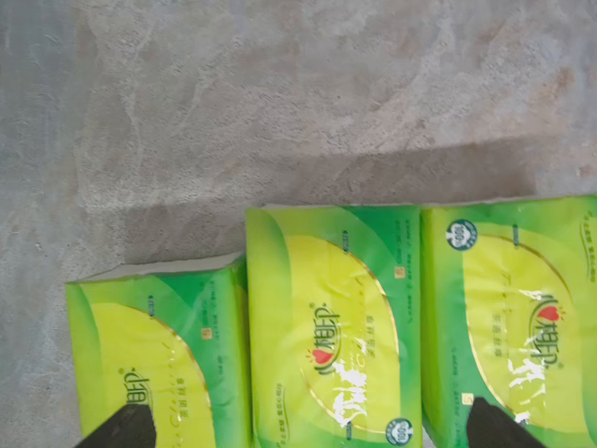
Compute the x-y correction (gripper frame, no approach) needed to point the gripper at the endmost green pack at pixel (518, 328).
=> 10.8 cm right, then 4.2 cm down
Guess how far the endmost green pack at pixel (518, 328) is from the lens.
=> about 18.3 cm
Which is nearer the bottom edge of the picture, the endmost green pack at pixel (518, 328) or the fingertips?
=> the fingertips
